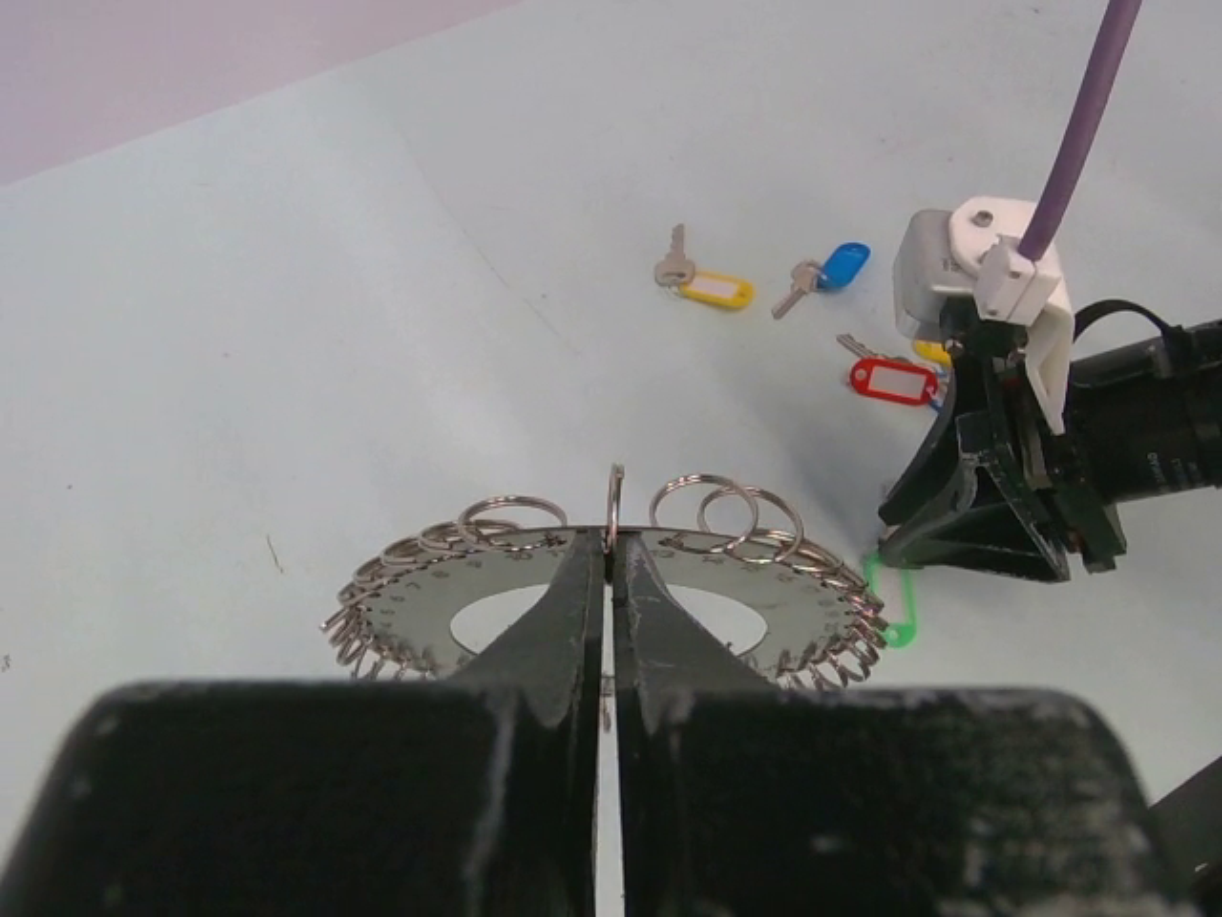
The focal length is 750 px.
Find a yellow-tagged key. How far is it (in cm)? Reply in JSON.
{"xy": [722, 291], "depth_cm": 46.2}
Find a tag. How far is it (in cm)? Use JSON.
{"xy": [875, 377], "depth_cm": 42.8}
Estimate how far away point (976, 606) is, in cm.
37.3
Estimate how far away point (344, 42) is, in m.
0.58
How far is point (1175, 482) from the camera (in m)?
0.26
